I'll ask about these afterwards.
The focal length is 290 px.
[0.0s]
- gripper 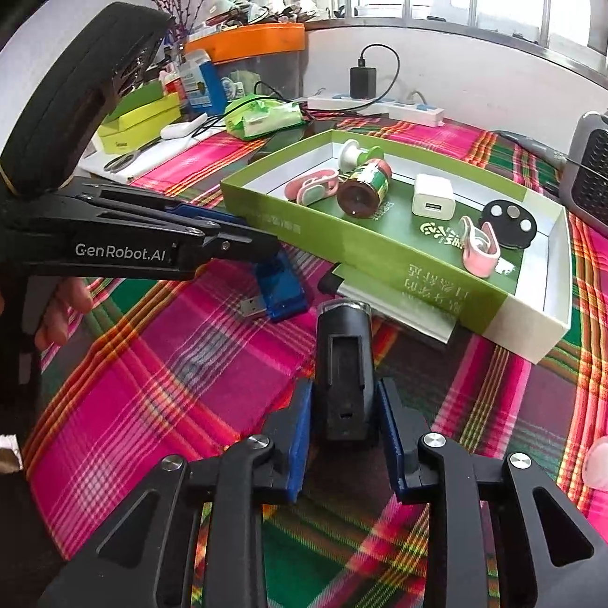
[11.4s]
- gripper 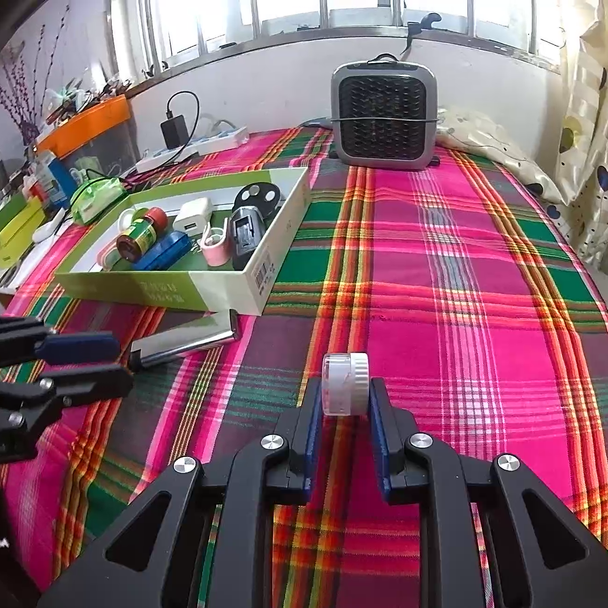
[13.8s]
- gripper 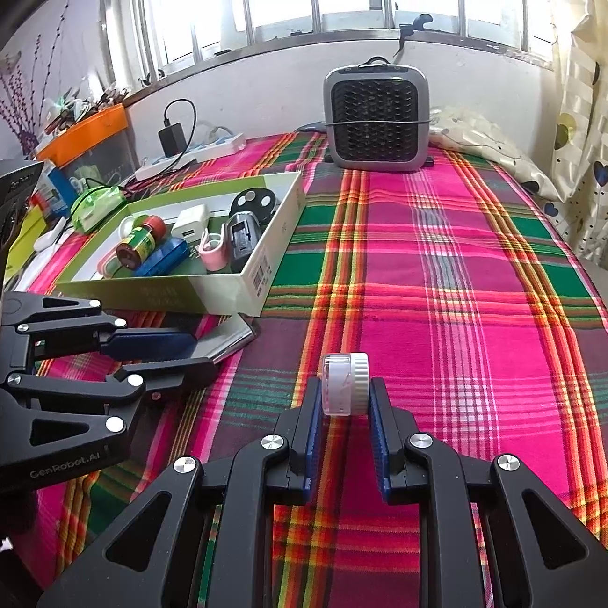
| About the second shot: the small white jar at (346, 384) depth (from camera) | 11.0 cm |
